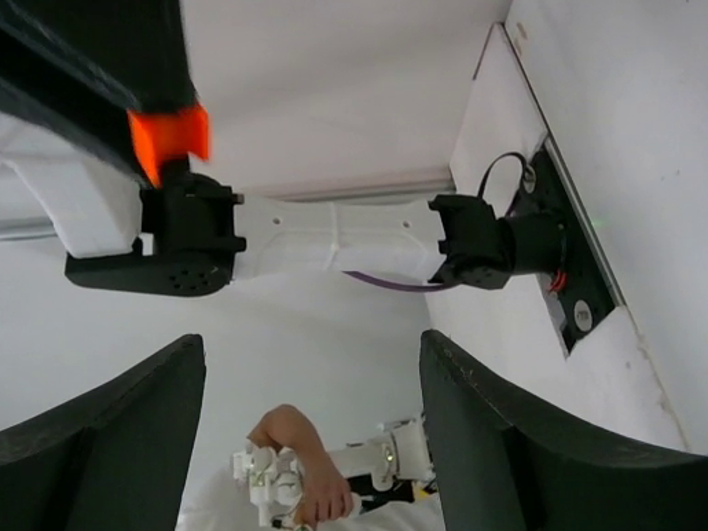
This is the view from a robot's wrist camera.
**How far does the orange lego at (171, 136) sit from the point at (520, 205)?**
Straight line: 590 millimeters.

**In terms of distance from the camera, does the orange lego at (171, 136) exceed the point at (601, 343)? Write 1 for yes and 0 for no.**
0

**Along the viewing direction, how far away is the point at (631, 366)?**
About 473 millimeters.

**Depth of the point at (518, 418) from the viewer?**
Approximately 86 millimeters.

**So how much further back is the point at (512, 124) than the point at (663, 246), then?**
245 millimeters more distance.

